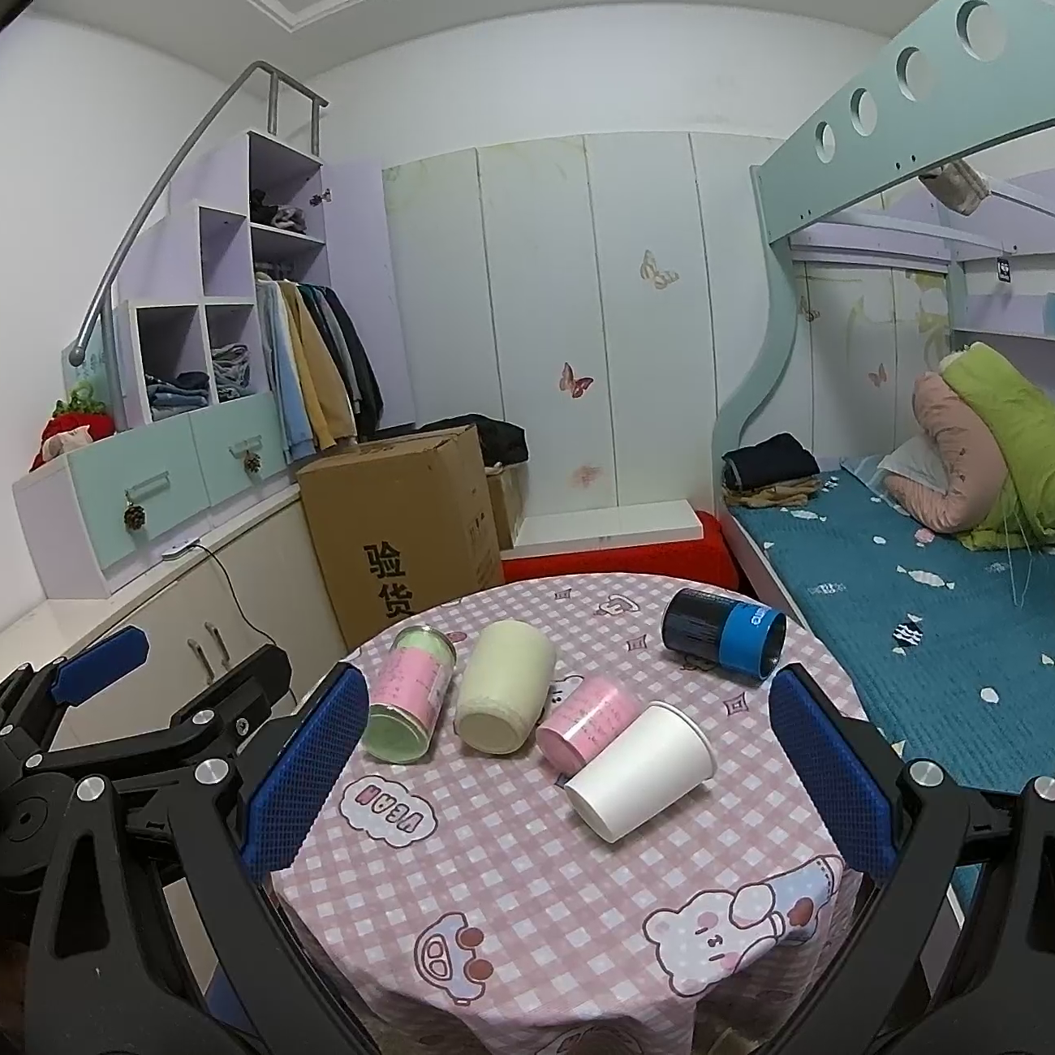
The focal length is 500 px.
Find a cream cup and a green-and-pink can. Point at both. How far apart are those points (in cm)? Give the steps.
Cream cup: pixel (504, 686), depth ≈ 38.5 cm
Green-and-pink can: pixel (407, 693), depth ≈ 39.2 cm
Difference across the image ≈ 8.5 cm
Depth difference = 39.2 − 38.5 = 0.7 cm
Straight-line distance = √(difference across the image² + depth difference²) = √(8.5² + 0.7²) = 8.5 cm
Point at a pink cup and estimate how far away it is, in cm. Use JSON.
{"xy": [589, 721], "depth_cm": 35.0}
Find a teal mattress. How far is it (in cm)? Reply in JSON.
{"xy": [971, 616], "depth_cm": 82.7}
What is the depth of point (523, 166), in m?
1.498
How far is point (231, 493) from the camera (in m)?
1.078
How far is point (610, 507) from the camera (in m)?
1.919
